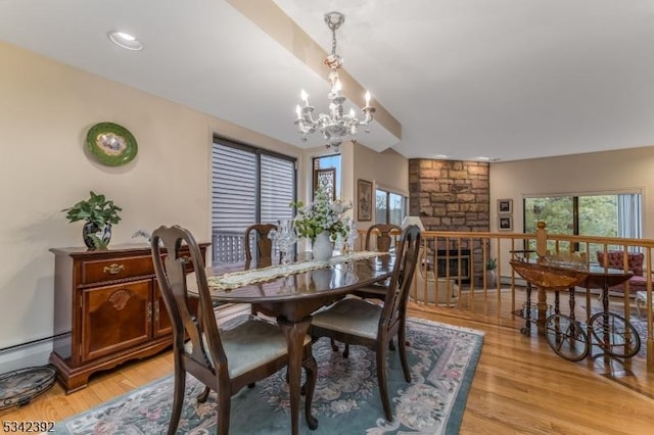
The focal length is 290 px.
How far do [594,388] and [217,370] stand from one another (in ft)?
7.85

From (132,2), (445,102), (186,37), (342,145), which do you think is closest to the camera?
(132,2)

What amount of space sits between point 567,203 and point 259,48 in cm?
720

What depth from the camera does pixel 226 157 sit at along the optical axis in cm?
366

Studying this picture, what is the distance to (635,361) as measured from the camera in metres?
2.32

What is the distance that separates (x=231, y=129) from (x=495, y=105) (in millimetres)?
3240

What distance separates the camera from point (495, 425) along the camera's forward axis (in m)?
1.59

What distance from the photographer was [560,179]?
20.8 feet

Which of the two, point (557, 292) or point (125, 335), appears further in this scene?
point (557, 292)

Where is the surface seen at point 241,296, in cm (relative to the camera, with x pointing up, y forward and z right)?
(-36, 132, -38)

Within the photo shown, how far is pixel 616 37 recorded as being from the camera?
2.24 m

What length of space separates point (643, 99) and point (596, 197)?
3446 mm

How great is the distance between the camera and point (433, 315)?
336 cm

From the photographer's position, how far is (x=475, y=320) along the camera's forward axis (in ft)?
10.4

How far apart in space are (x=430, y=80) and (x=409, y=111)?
2.78 ft

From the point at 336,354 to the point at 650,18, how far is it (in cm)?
330

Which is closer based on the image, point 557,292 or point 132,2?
point 132,2

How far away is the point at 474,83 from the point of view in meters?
3.03

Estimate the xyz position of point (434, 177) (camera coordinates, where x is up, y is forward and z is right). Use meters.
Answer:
(0.90, 6.56, 2.40)

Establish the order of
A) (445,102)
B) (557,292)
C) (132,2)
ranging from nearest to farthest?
(132,2), (557,292), (445,102)

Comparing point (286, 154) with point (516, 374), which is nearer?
point (516, 374)

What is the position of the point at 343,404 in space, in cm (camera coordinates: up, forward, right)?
(-111, 174, 10)

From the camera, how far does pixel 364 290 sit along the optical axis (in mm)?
2484
